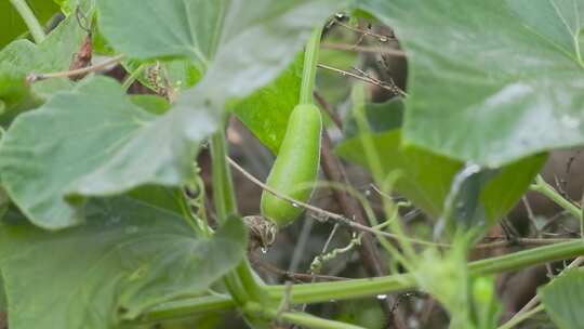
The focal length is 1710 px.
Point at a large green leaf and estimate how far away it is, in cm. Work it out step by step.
Location: (440, 175)
Edge pixels: (336, 149), (525, 191)
Size in pixels = √((525 - 336)² + (191 - 149)²) = 194 px
Physical size ≈ 11.9 cm
Distance = focal length × physical size / size in pixels = 1710 × 11.9 / 194 = 104.9 cm
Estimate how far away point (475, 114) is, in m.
0.98
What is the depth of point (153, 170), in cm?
97.2
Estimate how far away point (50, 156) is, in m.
1.06
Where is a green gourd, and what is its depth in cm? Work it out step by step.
Location: (294, 166)
Edge pixels: (277, 225), (312, 104)
Size in pixels = √((312 - 277)² + (225 - 104)²) = 126 px
Physical size ≈ 8.9 cm
Distance = focal length × physical size / size in pixels = 1710 × 8.9 / 126 = 120.8 cm
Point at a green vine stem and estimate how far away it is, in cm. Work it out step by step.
Location: (226, 210)
Edge pixels: (215, 132), (246, 301)
Size in pixels = √((246 - 215)² + (301 - 132)²) = 172 px
Physical size ≈ 10.8 cm
Distance = focal length × physical size / size in pixels = 1710 × 10.8 / 172 = 107.4 cm
